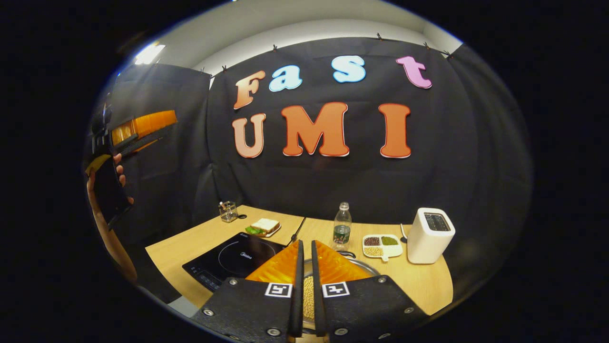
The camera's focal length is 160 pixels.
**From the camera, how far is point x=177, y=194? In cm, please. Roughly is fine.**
roughly 77 cm

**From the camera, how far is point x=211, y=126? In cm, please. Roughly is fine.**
roughly 97 cm

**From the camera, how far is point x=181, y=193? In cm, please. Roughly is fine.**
roughly 80 cm

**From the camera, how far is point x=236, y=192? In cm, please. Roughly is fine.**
roughly 101 cm

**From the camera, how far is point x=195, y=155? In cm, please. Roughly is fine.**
roughly 90 cm

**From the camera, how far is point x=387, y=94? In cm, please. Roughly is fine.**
roughly 57 cm

